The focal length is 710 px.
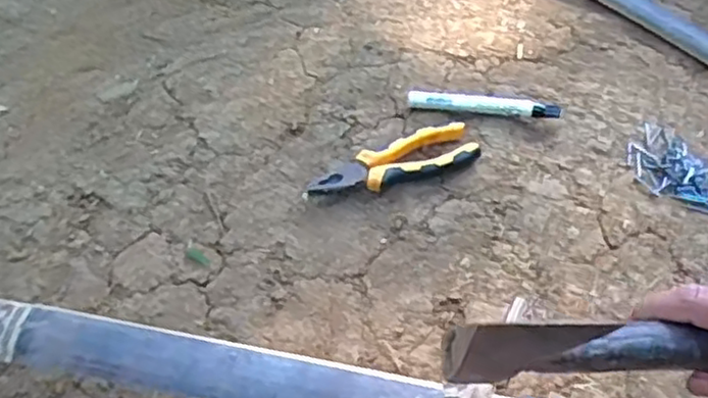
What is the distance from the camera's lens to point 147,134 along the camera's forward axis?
2.287 ft

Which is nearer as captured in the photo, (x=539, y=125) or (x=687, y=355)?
(x=687, y=355)

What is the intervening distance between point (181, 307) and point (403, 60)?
337 mm

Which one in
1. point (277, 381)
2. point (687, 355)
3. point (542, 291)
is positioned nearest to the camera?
point (687, 355)

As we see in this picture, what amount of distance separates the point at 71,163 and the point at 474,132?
1.261ft

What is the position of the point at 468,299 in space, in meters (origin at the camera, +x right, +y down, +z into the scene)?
(0.093, 0.082, 0.578)

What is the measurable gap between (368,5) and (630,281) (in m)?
0.41

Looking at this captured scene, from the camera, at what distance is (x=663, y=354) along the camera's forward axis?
0.39 metres

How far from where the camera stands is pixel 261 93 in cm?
71.8

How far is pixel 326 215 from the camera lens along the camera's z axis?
62.9 centimetres

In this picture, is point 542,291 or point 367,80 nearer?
point 542,291

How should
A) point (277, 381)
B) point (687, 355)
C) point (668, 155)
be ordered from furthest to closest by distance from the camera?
1. point (668, 155)
2. point (277, 381)
3. point (687, 355)

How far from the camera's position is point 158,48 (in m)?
0.78

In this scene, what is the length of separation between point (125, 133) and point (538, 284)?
1.360 feet

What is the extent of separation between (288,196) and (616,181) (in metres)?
0.30

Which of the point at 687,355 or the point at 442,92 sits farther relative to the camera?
the point at 442,92

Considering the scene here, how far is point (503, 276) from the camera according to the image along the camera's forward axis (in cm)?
58.7

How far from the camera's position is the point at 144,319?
1.914ft

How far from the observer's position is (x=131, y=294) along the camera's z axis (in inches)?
23.49

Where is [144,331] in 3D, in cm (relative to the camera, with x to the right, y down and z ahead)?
(-15.5, 9.8, 53.3)

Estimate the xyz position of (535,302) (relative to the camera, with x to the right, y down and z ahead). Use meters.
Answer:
(0.146, 0.084, 0.573)

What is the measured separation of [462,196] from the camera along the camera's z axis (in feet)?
2.07

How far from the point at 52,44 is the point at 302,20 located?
273 millimetres
